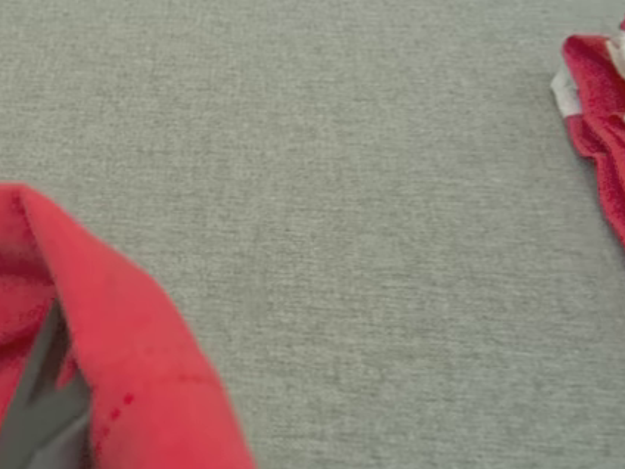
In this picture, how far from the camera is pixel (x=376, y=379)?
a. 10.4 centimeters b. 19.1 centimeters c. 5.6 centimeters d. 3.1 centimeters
b. 19.1 centimeters

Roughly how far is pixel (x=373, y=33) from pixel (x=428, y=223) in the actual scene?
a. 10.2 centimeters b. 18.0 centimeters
a. 10.2 centimeters

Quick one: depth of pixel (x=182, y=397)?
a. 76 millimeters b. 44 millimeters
a. 76 millimeters

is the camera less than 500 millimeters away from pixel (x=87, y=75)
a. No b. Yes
b. Yes

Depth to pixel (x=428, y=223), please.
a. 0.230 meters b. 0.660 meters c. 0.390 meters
a. 0.230 meters

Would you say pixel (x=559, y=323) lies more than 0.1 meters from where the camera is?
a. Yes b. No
a. Yes

